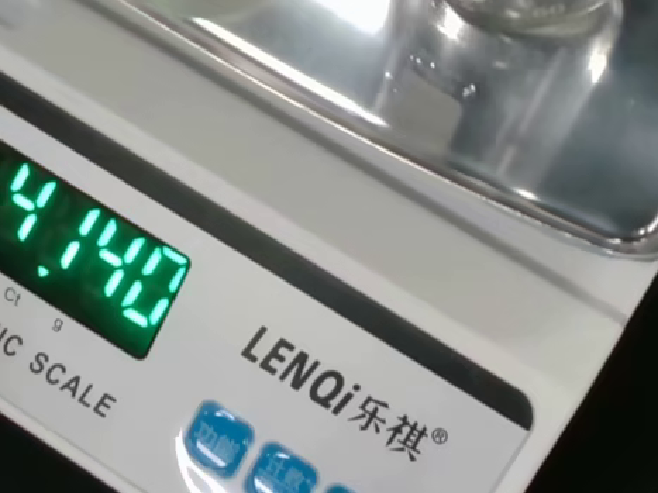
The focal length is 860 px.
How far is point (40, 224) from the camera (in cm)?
18.8
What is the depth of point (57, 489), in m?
0.219
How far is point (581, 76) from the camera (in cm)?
16.9
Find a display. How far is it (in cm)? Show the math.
Position in the image: (72, 251)
Edges: (21, 283), (79, 190)
Size in pixels = √((79 - 21)² + (283 - 190)²) = 110 px
Physical size ≈ 2.5 cm
Depth = focal length · physical size / size in pixels = 860 · 2.5 / 110 = 19.5 cm
